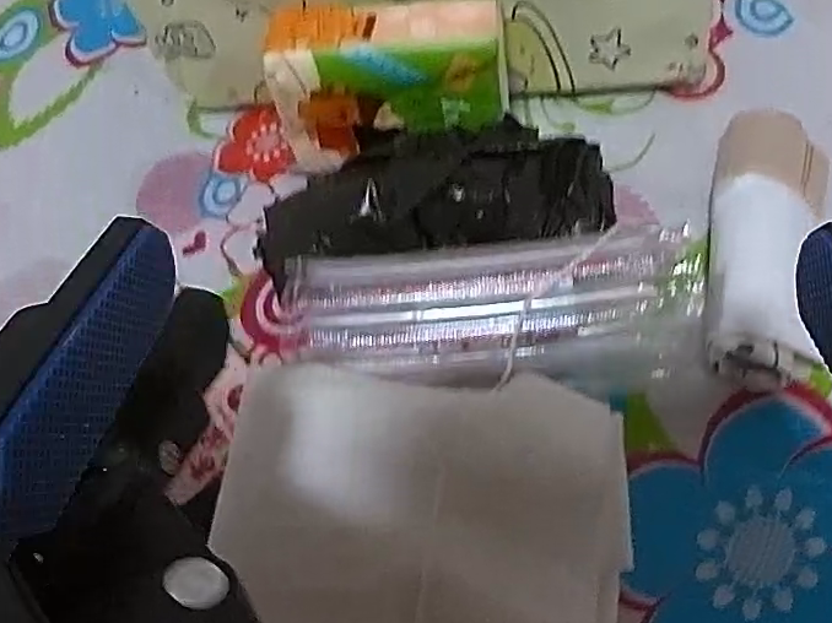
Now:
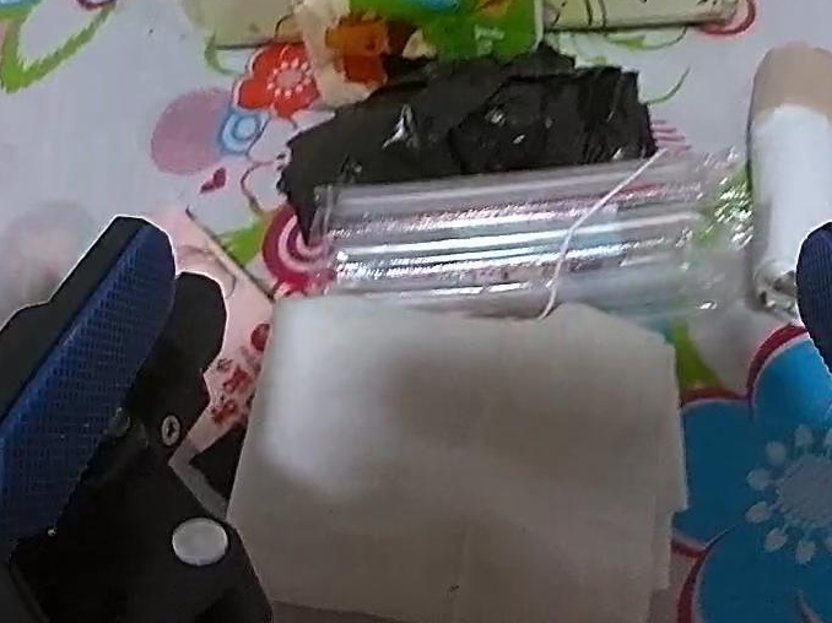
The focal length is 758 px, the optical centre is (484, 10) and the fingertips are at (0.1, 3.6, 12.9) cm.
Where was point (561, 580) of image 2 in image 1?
out of view
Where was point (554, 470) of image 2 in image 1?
[504, 531]
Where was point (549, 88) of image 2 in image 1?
[510, 163]
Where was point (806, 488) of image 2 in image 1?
[754, 548]
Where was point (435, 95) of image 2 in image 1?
[399, 170]
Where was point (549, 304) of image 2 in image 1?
[505, 374]
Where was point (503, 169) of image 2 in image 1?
[466, 243]
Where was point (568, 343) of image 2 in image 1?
[522, 412]
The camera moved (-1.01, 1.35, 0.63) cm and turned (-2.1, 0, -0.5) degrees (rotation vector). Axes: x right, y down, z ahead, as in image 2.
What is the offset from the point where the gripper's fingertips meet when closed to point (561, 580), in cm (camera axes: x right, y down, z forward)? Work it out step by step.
Match in image 1: out of view, so can't triangulate
Depth by eye ≈ 11.1 cm
Right of the camera ≈ 1.4 cm
Down from the camera ≈ 10.6 cm
From the fingertips = (right, down, depth) - fingertips = (1.4, 10.6, 11.1) - (0.1, 3.6, 12.9) = (1.3, 7.0, -1.8) cm
Is that point where the fingertips would close? no
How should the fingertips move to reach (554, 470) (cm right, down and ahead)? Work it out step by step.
Match in image 1: (504, 531)
Lens distortion: too large to triangulate
Depth by eye ≈ 12.3 cm
Right of the camera ≈ 1.3 cm
Down from the camera ≈ 8.6 cm
From the fingertips = (right, down, depth) - fingertips = (1.3, 8.6, 12.3) - (0.1, 3.6, 12.9) = (1.2, 5.0, -0.6) cm
Is that point where the fingertips would close? no
